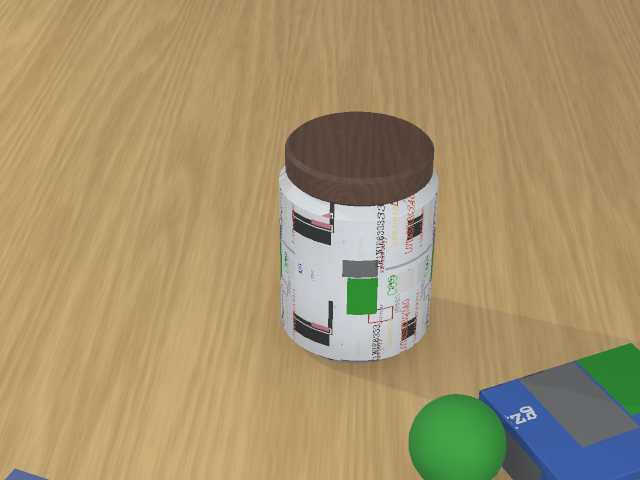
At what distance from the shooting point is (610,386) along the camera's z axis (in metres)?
0.526

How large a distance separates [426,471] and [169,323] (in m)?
0.182

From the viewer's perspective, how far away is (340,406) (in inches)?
21.90

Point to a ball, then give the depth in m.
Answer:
(457,440), 0.483 m

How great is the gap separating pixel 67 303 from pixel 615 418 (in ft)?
0.973

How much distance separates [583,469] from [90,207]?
360 millimetres

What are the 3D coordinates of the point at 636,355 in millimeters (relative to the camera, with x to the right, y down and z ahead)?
(150, 55, 545)

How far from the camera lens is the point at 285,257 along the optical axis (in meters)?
0.570

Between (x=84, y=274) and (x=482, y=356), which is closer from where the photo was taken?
(x=482, y=356)

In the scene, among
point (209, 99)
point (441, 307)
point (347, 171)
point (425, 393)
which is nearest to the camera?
point (347, 171)

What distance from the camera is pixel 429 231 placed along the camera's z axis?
0.558m

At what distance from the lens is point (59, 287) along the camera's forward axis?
0.638 metres

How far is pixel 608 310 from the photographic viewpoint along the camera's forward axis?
623mm

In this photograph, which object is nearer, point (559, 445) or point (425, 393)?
point (559, 445)

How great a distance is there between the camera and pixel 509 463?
51.4 cm

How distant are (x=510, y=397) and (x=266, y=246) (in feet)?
0.676

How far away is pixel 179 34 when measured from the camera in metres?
0.940

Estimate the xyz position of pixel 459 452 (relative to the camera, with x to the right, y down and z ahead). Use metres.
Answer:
(0.059, 0.089, 0.482)
